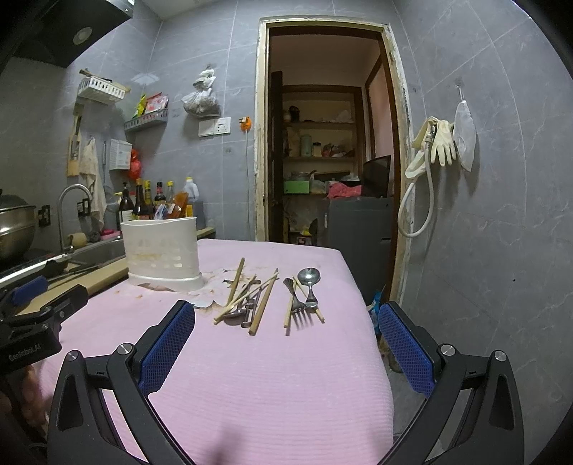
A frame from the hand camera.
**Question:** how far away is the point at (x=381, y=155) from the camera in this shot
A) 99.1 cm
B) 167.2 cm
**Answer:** B

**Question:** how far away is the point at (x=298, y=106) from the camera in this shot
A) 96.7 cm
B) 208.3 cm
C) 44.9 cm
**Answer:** B

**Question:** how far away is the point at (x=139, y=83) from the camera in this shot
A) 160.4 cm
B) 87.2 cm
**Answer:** B

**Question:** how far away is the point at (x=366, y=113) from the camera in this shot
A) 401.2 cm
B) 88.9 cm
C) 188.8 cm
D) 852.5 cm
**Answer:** C

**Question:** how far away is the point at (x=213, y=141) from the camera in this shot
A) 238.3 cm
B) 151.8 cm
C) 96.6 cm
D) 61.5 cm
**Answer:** C

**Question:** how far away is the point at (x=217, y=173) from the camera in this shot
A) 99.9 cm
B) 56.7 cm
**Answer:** A

